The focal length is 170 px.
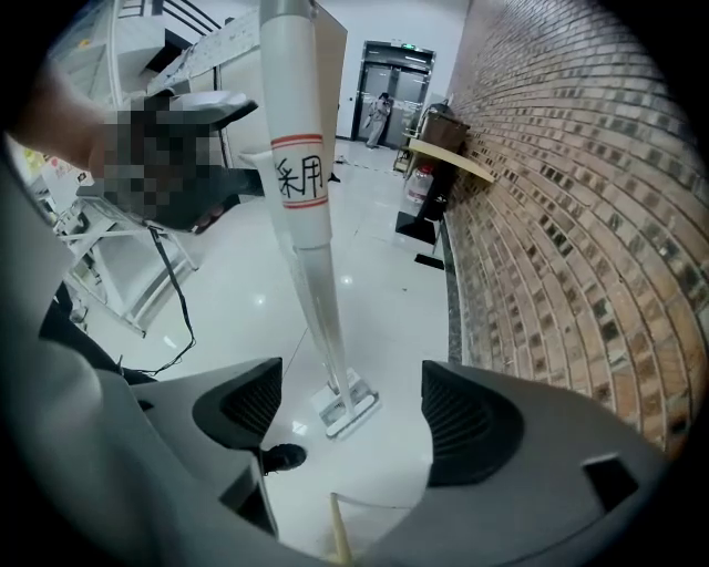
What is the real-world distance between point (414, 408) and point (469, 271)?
2.651 ft

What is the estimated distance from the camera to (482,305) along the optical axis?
2.246ft

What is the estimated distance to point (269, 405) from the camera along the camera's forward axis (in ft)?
0.222

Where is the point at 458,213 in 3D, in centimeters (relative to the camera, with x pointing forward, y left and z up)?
(123.8, -93.9, 58.3)

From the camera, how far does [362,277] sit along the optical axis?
3.399 feet

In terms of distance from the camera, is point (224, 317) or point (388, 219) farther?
point (388, 219)

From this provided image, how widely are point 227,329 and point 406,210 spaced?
1.808 metres

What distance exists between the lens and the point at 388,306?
3.065 feet

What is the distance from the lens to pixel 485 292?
68.5 centimetres

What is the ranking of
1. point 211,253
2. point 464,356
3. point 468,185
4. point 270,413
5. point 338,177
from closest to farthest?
point 270,413, point 464,356, point 211,253, point 468,185, point 338,177

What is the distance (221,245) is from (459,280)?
1690 mm

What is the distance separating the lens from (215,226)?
46.45 inches

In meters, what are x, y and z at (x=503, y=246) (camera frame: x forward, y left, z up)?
(0.628, -0.742, 0.165)

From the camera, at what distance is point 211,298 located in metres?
0.802

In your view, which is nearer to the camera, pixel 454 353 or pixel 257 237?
pixel 454 353

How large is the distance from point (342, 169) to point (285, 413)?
9.245 ft

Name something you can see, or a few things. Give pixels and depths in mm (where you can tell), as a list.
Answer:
- red-lined label (301,177)
- floor (381,282): 1029 mm
- shoe (284,456)

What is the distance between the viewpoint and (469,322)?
74.2cm
